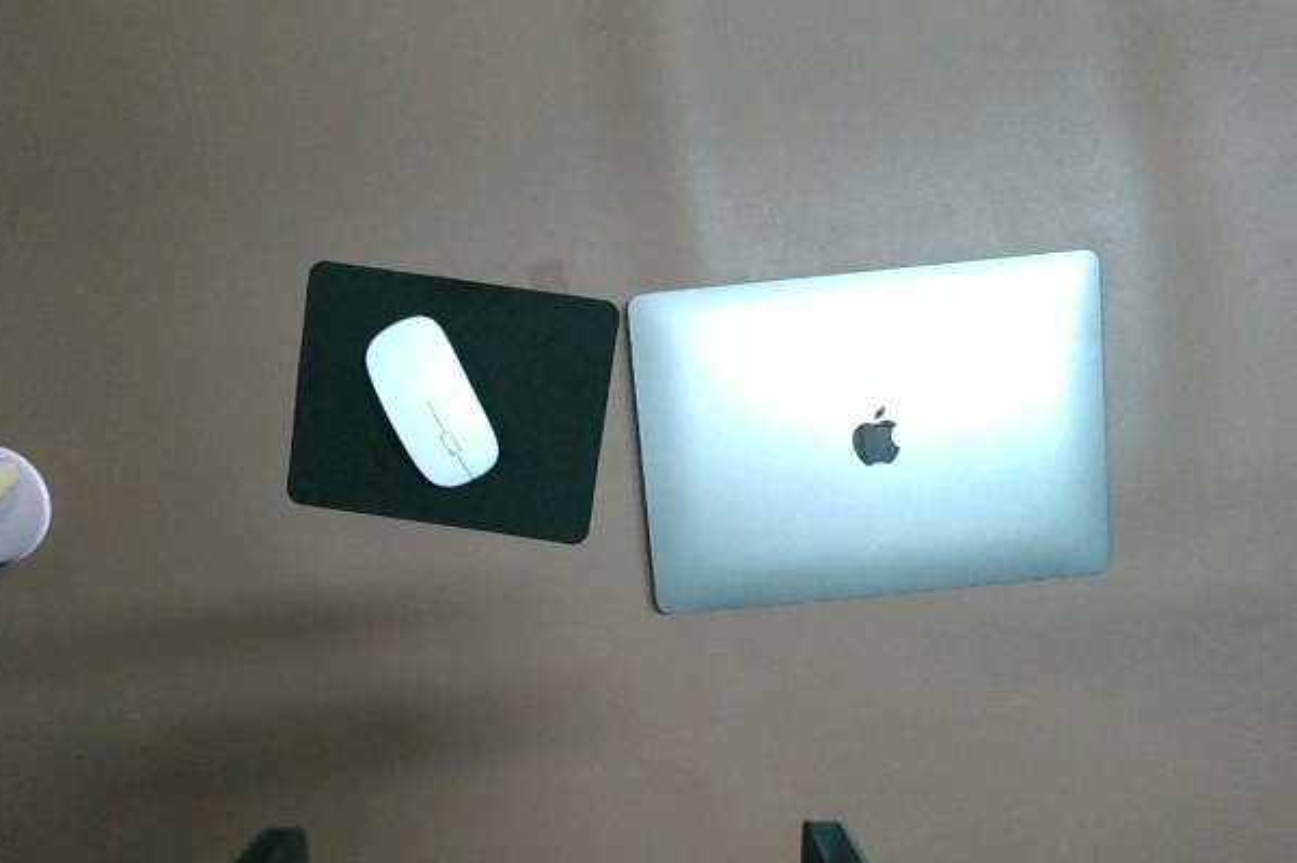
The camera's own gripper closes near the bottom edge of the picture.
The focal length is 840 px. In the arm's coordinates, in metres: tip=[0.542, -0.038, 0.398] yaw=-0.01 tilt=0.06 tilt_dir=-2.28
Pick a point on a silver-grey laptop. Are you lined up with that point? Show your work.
Silver-grey laptop: pixel (877, 432)
Going straight down, the gripper lands at: (620, 540)
Error right in the picture ≈ 0.168 m
Error up in the picture ≈ 0.070 m
Picture right, in the arm's axes = (cos(yaw), sin(yaw)) = (cos(-0.01), sin(-0.01)) = (1.000, -0.010)
Picture up, in the arm's axes = (-sin(yaw), cos(yaw)) = (0.010, 1.000)
Move = error right × picture right + error up × picture up = 0.168 × (1.000, -0.010) + 0.070 × (0.010, 1.000) = (0.169, 0.068) m
Goal = tip + move = (0.542, -0.038) + (0.169, 0.068) = (0.711, 0.030) m
Length of the move = √(0.169² + 0.068²) = 0.182 m
Lined up (within 0.02 m)? 0.182 ≥ 0.02, so no
